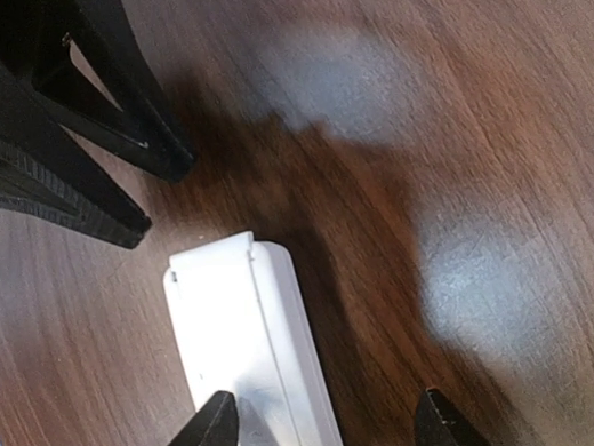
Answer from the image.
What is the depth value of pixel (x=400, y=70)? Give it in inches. Close to 4.5 inches.
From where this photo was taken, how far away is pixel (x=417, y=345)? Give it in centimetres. Roughly 10.6 centimetres from the viewpoint.
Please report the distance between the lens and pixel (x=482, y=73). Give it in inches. 4.2 inches from the camera.
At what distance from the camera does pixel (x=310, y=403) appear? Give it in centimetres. Maybe 9.4 centimetres.
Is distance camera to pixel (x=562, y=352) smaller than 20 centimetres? Yes
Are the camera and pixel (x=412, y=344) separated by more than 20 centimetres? No
